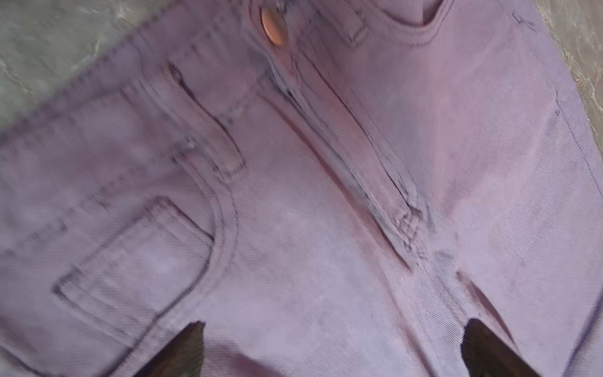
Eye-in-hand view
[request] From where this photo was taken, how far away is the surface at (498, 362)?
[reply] Approximately 7.2 centimetres
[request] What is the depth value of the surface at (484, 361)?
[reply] Approximately 7.9 centimetres
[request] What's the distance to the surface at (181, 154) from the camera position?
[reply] Approximately 15.3 centimetres
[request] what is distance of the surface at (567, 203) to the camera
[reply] Approximately 26.7 centimetres
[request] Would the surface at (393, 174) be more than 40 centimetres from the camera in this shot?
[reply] No
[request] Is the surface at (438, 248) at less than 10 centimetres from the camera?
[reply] No
